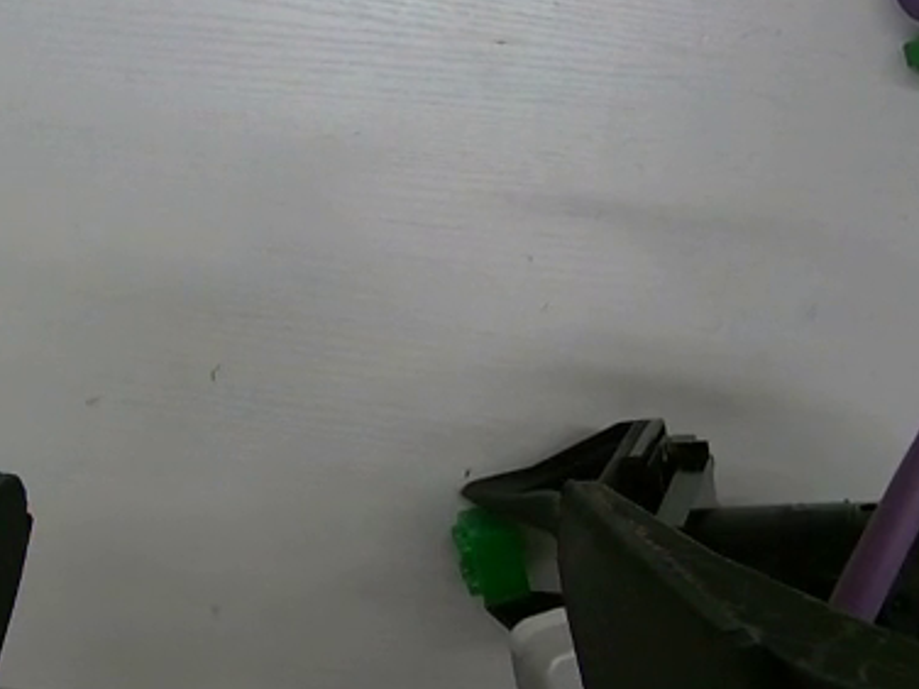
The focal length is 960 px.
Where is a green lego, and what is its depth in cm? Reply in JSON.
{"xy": [490, 543], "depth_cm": 38.8}
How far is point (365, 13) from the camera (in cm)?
37.4
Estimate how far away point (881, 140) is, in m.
0.390
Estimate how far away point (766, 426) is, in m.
0.412
